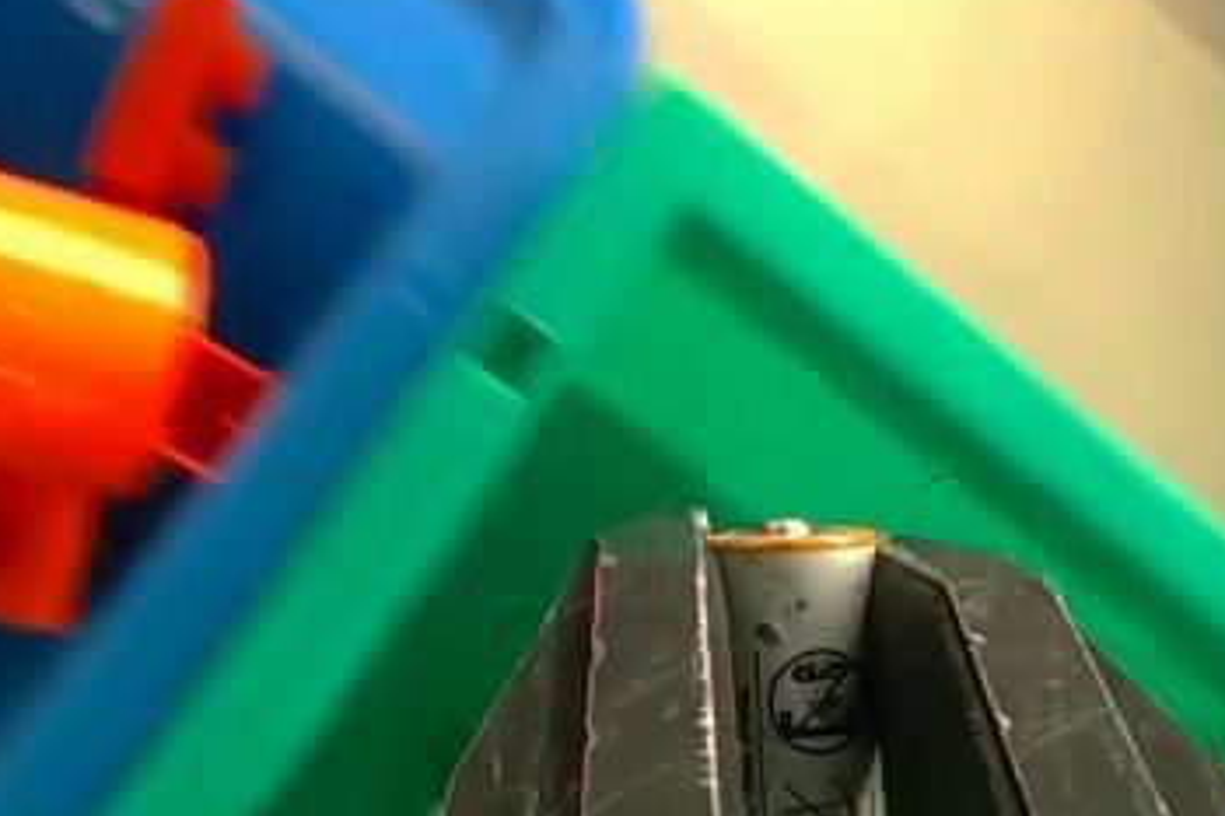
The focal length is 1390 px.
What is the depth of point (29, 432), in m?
0.153
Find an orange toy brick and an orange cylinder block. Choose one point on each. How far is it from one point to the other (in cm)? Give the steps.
Orange toy brick: at (190, 68), depth ≈ 17.7 cm
Orange cylinder block: at (19, 313), depth ≈ 14.8 cm
Gap in the image plane ≈ 3.7 cm
Depth gap = 17.7 - 14.8 = 2.9 cm
Total distance = √(gap in the image plane² + depth gap²) = √(3.7² + 2.9²) = 4.7 cm
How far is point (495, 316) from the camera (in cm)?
14.4
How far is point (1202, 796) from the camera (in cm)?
7.0
